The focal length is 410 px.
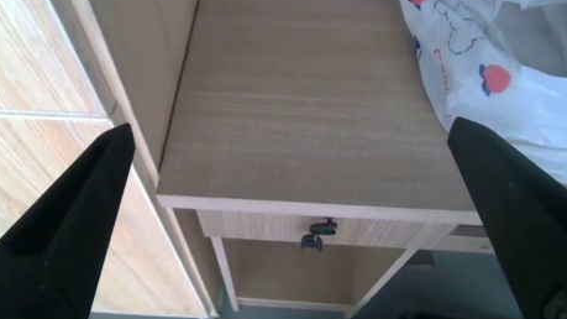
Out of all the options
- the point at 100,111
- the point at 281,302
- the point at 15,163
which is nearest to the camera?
the point at 100,111

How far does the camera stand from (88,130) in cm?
30.0

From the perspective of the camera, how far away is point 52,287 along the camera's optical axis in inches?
3.06

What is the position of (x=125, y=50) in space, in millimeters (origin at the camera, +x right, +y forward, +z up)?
(-118, 289, 82)

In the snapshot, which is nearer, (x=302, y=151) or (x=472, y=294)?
(x=302, y=151)

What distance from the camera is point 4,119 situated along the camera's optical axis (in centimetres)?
28.7

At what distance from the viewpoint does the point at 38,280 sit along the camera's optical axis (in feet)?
0.242

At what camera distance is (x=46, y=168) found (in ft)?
1.145

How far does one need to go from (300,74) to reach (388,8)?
17.6 cm

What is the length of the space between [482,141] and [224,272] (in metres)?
0.647

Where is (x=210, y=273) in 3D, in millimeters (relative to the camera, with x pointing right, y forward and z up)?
(-141, 768, -221)

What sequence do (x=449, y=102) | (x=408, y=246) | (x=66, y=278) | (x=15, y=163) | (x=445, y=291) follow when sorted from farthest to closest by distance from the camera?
(x=445, y=291), (x=408, y=246), (x=449, y=102), (x=15, y=163), (x=66, y=278)

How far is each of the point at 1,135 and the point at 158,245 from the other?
257 millimetres

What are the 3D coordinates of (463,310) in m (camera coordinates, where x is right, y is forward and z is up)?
(0.452, 1.050, -0.382)

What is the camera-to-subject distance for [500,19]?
0.536 meters

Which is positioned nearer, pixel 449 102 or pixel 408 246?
pixel 449 102

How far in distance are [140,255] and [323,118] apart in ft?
1.061

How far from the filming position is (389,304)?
104.1cm

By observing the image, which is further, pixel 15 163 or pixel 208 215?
pixel 208 215

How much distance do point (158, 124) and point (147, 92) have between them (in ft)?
0.156

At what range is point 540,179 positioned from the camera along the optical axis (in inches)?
3.93

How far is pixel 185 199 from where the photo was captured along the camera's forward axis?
38.6 centimetres

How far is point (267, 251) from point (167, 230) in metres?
0.499
